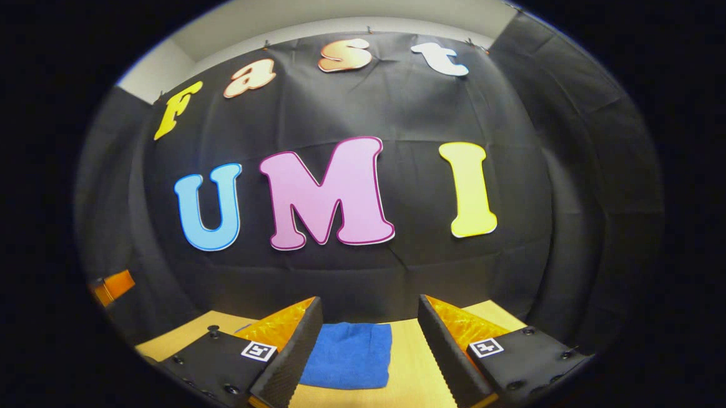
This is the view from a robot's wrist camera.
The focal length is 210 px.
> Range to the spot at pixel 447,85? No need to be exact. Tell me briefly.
527mm from the camera.
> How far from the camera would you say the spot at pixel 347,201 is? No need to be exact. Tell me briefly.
488mm from the camera.
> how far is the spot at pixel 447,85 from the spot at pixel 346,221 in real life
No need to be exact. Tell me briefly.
Somewhere around 606mm.
